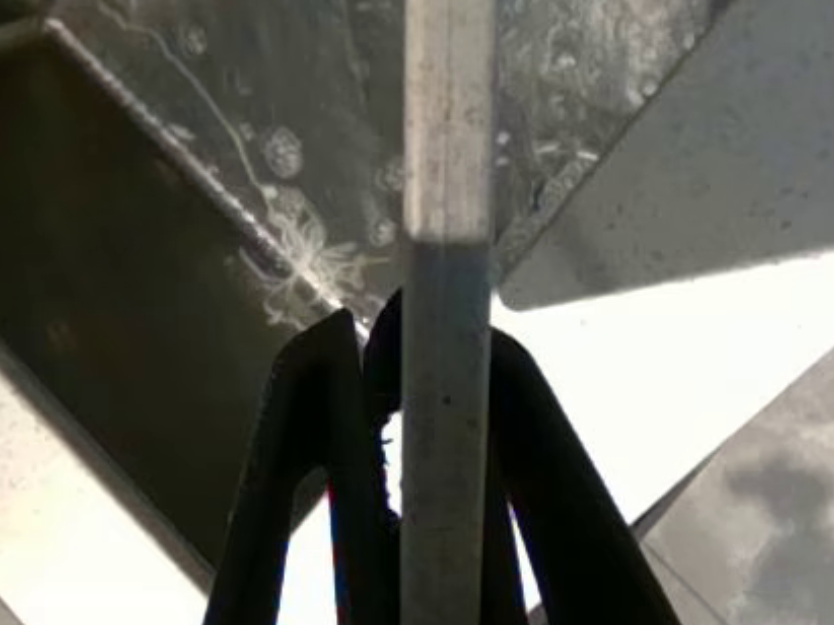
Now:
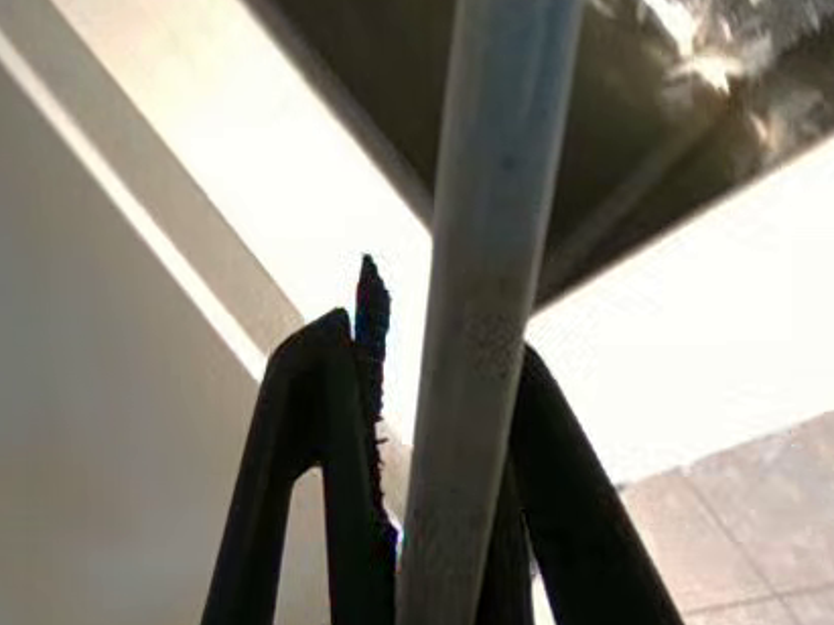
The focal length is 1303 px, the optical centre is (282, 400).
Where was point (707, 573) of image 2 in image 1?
out of view
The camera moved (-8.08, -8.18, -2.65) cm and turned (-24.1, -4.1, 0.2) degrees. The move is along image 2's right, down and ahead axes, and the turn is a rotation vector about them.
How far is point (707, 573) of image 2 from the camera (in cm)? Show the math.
Same point in image 1: out of view, so can't triangulate
Depth by eye ≈ 192.8 cm
